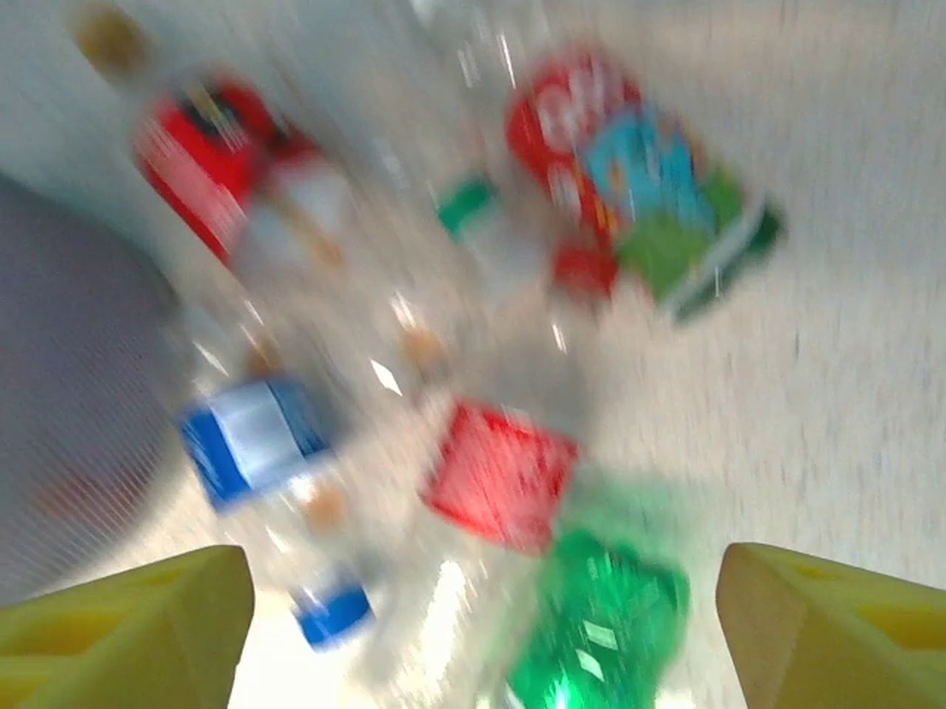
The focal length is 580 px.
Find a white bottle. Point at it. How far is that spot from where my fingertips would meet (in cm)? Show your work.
Where the fingertips would meet: pixel (483, 575), depth ≈ 9.3 cm
White bottle: pixel (481, 532), depth ≈ 22.1 cm
Forward = object depth - fingertip depth = 22.1 - 9.3 = 12.8 cm
Right of the fingertips ≈ 0.1 cm
Down from the fingertips ≈ 3.1 cm
Straight-line distance = √(forward² + right² + down²) = √(12.8² + 0.1² + 3.1²) = 13.2 cm
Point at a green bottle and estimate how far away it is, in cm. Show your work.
Position in the image: (602, 643)
Opposite edges: (539, 617), (666, 665)
Apparent size = √((666 - 539)² + (665 - 617)²) = 136 px
Physical size ≈ 5.2 cm
Distance = focal length × physical size / apparent size = 580 × 5.2 / 136 = 22.2 cm
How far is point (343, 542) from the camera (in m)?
0.285
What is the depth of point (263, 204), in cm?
24.5
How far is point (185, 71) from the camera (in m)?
0.326
